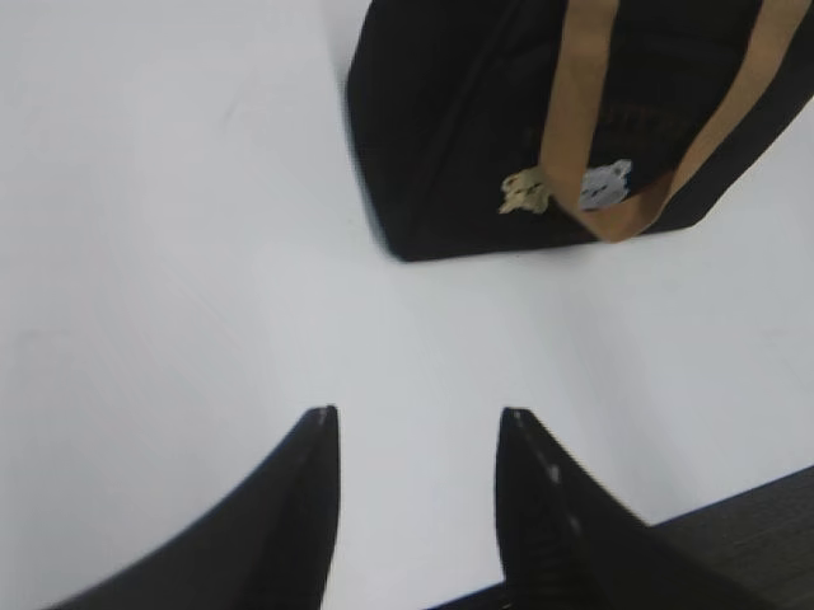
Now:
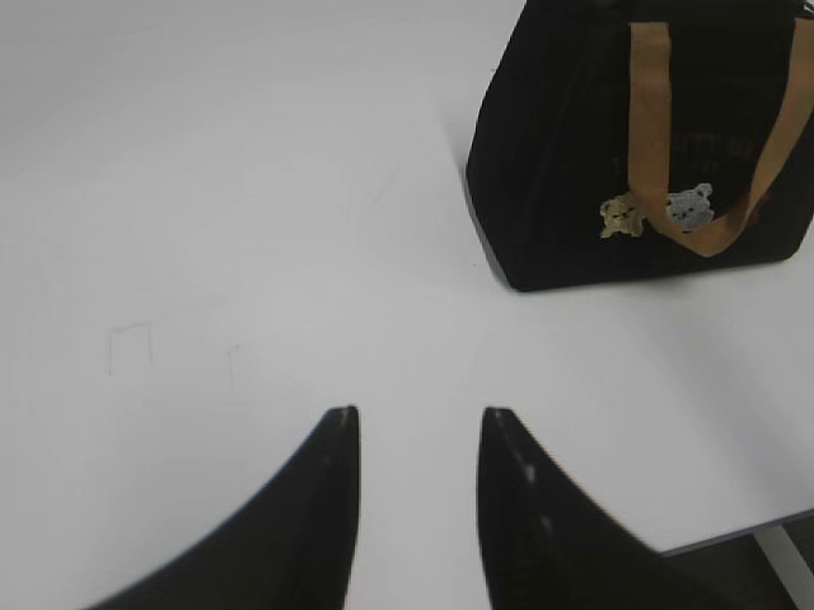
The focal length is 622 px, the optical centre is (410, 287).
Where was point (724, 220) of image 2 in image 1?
[637, 201]
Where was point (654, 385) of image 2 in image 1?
[538, 384]
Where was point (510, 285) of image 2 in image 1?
[392, 251]
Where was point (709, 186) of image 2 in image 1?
[629, 163]
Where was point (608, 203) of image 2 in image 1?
[513, 178]
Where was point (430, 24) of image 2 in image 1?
out of view
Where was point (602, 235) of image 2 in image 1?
[500, 211]
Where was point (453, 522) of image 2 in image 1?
hidden
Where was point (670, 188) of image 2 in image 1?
[587, 169]
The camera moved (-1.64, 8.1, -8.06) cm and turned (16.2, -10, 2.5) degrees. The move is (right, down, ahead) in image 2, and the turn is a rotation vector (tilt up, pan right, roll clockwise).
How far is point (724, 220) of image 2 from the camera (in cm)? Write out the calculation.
In image 1: (637, 201)
Lens distortion: small
Corrected for the turn = (637, 201) rotated by (-16.2, 10, -2.5) degrees = (769, 365)
Disparity in y = 365 - 220 = 145 px
Pixels from centre = 365 - 287 = 78 px
Depth = (focal length * move down - pixels from centre * move ahead) / disparity = (622 * 8.1 - 78 * (-8.06)) / 145 = (5038.2 - (-628.68)) / 145 = 5666.88 / 145 = 39.1 cm
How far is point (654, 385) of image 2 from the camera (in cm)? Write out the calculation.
In image 1: (538, 384)
Lens distortion: small
Corrected for the turn = (538, 384) rotated by (-16.2, 10, -2.5) degrees = (684, 581)
Disparity in y = 581 - 385 = 196 px
Pixels from centre = 581 - 287 = 294 px
Depth = (focal length * move down - pixels from centre * move ahead) / disparity = (622 * 8.1 - 294 * (-8.06)) / 196 = (5038.2 - (-2369.64)) / 196 = 7407.84 / 196 = 37.8 cm
